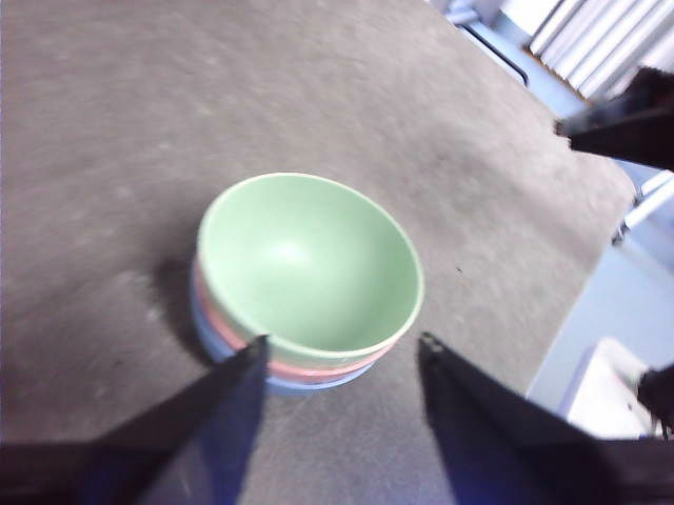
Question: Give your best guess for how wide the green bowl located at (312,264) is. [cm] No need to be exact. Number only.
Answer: 15

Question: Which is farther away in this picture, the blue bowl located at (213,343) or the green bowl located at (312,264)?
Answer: green bowl

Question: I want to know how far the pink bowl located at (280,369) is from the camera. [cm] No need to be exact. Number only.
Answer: 28

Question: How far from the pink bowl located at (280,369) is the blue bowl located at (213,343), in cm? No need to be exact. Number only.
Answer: 5

